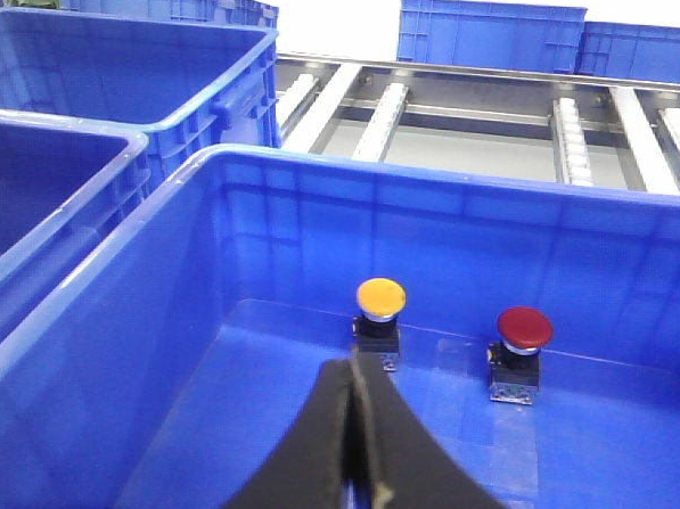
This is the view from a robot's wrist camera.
Q: nearer the camera? the spot at pixel (305,107) or the spot at pixel (174,260)
A) the spot at pixel (305,107)
B) the spot at pixel (174,260)
A: B) the spot at pixel (174,260)
Q: Distance of the spot at pixel (234,301) from camera < 30 centimeters?
A) Yes
B) No
A: B) No
Q: Report the depth value at the spot at pixel (573,303).
A) 43 centimeters
B) 70 centimeters
A: A) 43 centimeters
